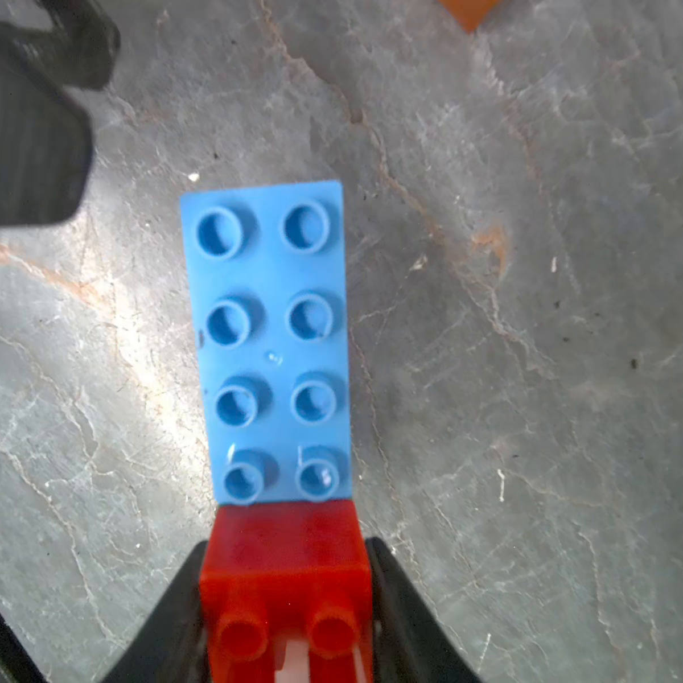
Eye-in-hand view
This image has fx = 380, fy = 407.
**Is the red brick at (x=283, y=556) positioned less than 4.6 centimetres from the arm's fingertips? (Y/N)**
Y

